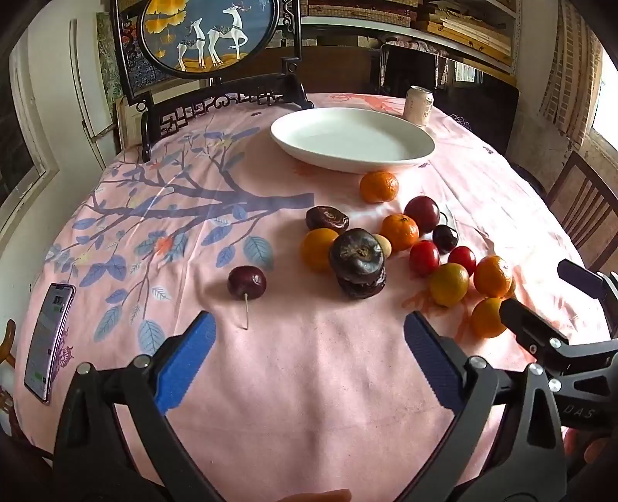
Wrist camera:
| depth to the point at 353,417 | 12.7 centimetres. |
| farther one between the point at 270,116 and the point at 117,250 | The point at 270,116. |
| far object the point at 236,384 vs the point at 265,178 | The point at 265,178. |
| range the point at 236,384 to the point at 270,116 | 49.4 centimetres. |
